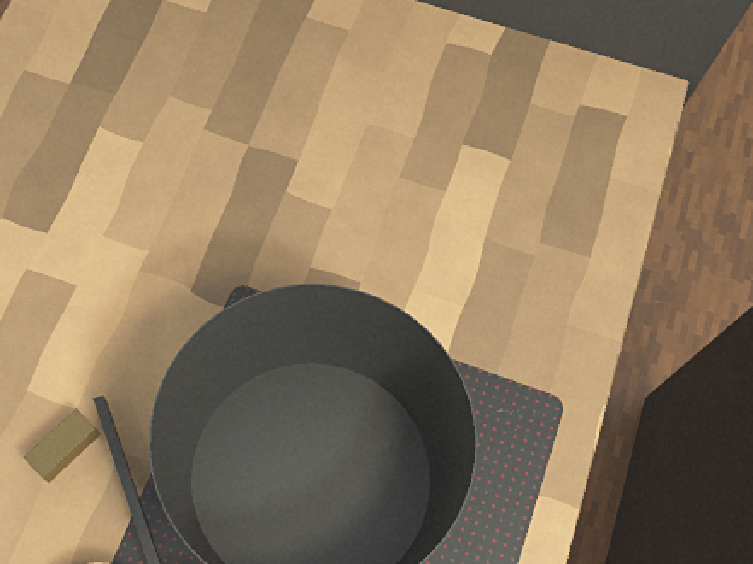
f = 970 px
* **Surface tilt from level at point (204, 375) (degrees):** 84
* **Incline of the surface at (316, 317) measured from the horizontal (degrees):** 86
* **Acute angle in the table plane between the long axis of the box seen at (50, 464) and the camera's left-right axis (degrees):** 48
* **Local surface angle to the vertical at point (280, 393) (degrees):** 90
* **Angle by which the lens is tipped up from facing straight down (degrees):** 24
